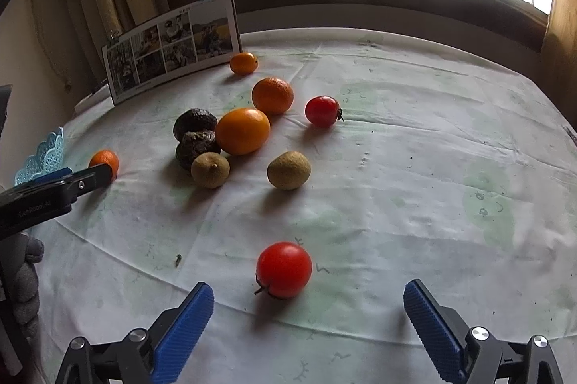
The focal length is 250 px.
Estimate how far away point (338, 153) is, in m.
0.18
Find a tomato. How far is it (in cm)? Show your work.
Location: (285, 267)
Opposite edges: (278, 298), (289, 242)
Size in pixels = √((289 - 278)² + (298 - 242)²) = 57 px
Real size ≈ 2.7 cm
Distance = focal length × real size / size in pixels = 250 × 2.7 / 57 = 11.8 cm
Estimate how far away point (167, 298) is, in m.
0.12
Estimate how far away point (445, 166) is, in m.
0.17
